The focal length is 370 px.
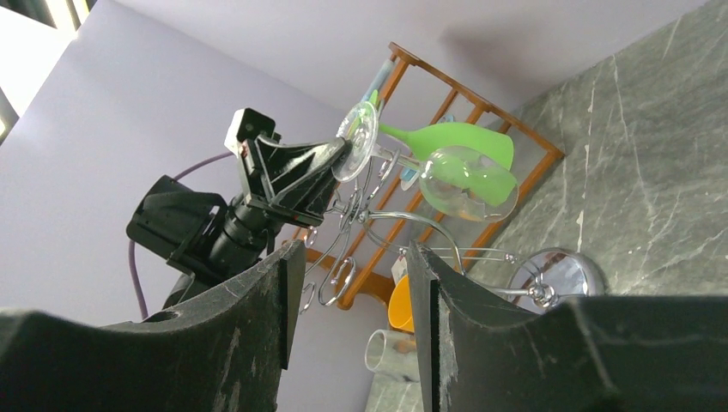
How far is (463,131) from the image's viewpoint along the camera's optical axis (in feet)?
1.365

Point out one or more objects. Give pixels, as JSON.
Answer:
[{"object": "green glass", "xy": [451, 139]}]

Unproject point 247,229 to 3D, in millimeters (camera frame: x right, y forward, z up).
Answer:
(-122, 369, -25)

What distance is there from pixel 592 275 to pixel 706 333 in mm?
503

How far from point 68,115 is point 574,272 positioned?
0.960m

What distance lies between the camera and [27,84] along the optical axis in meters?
1.117

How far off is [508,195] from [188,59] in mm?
825

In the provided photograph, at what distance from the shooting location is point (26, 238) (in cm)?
68.7

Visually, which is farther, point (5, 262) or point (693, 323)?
point (5, 262)

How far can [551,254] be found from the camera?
1.747 feet

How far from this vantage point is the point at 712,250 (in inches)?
14.67

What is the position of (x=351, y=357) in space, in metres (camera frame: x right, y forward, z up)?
(-0.045, 0.874, -0.360)

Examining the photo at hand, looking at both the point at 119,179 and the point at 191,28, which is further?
the point at 191,28

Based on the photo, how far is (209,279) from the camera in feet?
1.251

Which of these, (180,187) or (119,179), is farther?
(119,179)

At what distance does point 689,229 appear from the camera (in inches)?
15.65

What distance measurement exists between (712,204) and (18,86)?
1672 millimetres

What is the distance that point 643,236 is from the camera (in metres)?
0.438
